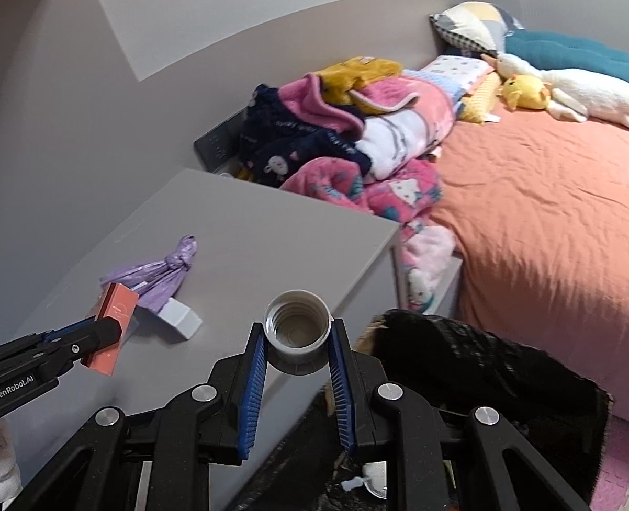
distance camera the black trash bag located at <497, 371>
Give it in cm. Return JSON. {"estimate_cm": 31.0}
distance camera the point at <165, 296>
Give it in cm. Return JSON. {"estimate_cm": 32.7}
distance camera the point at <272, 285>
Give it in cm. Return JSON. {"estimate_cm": 33.9}
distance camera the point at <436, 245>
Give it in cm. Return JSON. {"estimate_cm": 65.6}
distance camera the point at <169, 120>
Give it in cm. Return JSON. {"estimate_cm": 57.1}
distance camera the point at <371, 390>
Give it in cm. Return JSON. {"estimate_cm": 7.9}
